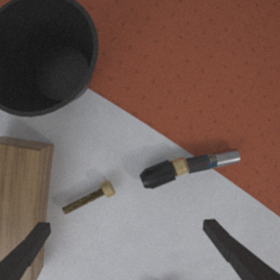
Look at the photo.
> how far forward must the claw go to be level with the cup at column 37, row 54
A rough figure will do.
3 in
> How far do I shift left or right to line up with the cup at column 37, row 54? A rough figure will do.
3 in to the left
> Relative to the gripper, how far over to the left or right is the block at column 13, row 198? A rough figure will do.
4 in to the left
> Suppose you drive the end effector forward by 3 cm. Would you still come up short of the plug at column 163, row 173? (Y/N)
Y
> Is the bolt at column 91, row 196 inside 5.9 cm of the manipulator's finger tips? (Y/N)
N
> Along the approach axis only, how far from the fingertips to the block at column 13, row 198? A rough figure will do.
2 in
